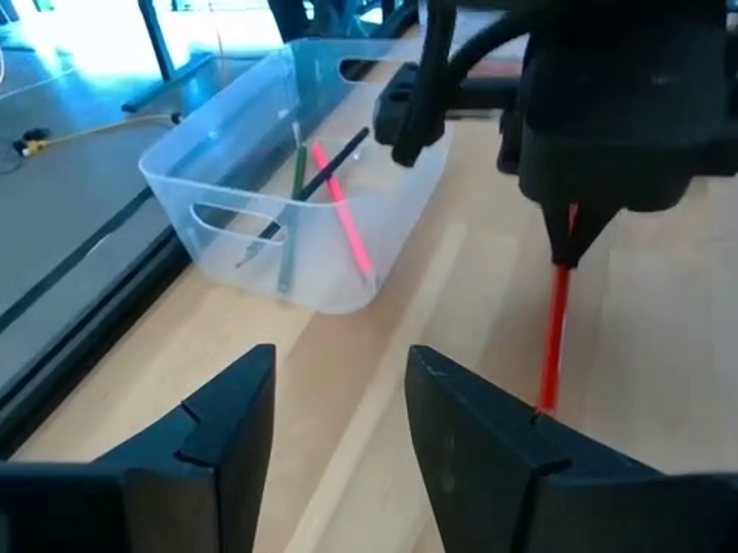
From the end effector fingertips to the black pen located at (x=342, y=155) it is 302 millimeters.
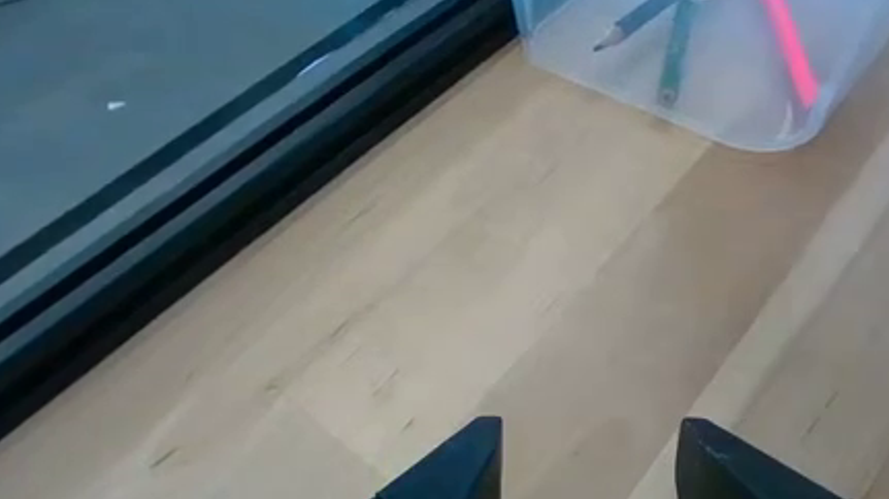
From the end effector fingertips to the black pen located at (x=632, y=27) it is 174 millimeters.
